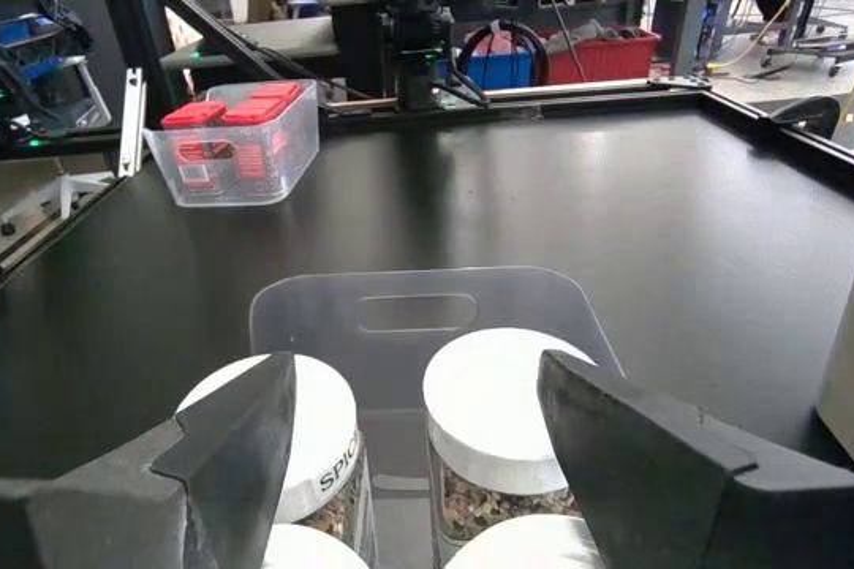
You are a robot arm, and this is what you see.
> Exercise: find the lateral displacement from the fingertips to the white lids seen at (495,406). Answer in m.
Estimate: 0.017 m right.
